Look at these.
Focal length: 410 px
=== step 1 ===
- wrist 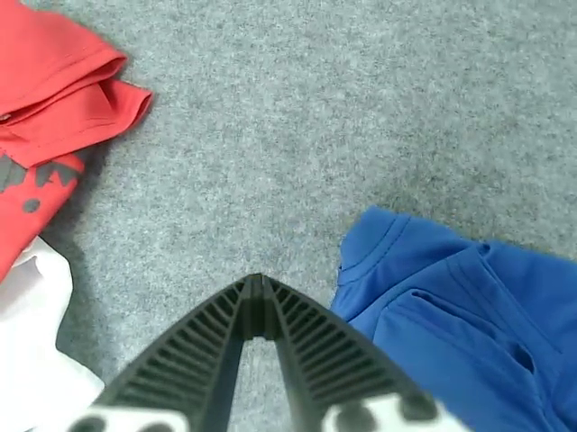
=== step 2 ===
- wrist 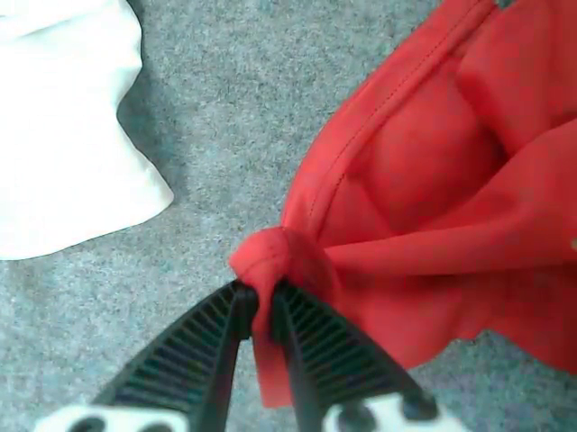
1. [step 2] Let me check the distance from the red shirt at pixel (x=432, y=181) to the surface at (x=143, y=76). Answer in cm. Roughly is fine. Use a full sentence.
In the real scene, the red shirt at pixel (x=432, y=181) and the surface at (x=143, y=76) are separated by 14 centimeters, point to point.
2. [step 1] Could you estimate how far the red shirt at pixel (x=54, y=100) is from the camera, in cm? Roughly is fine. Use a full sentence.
The distance from the camera to the red shirt at pixel (x=54, y=100) comes out to 27 centimeters.
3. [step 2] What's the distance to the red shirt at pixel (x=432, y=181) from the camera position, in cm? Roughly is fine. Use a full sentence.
The red shirt at pixel (x=432, y=181) lies at roughly 16 centimeters from the camera.
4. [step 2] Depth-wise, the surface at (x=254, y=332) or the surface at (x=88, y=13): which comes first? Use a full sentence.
Checking the surface at (x=254, y=332) against the surface at (x=88, y=13), the one with less depth is the surface at (x=254, y=332).
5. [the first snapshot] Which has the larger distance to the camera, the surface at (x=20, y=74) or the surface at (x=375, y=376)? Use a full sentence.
Out of the surface at (x=20, y=74) and the surface at (x=375, y=376), the one further from the camera is the surface at (x=20, y=74).
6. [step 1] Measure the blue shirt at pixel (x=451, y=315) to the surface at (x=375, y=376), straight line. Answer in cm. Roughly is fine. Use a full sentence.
A string stretched from the blue shirt at pixel (x=451, y=315) to the surface at (x=375, y=376) would measure 17 centimeters.
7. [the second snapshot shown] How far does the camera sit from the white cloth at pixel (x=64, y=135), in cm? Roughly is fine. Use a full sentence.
Relative to the camera, the white cloth at pixel (x=64, y=135) sits at a depth of 17 centimeters.
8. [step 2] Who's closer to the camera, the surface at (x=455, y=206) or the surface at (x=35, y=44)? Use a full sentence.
Of the surface at (x=455, y=206) and the surface at (x=35, y=44), the camera is closer to the surface at (x=455, y=206).
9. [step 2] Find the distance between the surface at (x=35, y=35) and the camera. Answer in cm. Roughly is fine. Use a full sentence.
The distance from the camera to the surface at (x=35, y=35) comes out to 19 centimeters.
